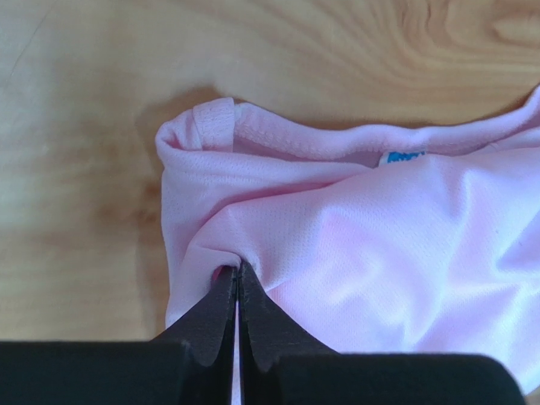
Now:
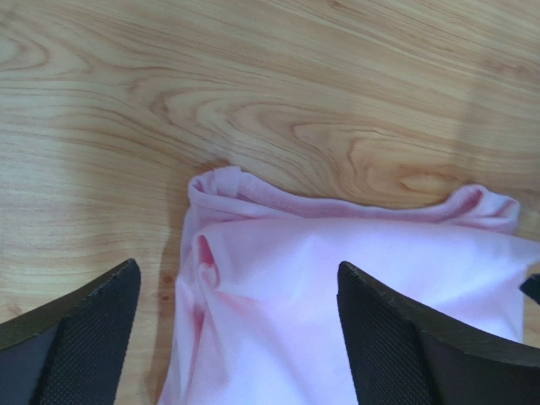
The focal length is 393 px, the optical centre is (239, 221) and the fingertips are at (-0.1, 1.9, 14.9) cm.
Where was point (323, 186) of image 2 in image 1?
[376, 41]
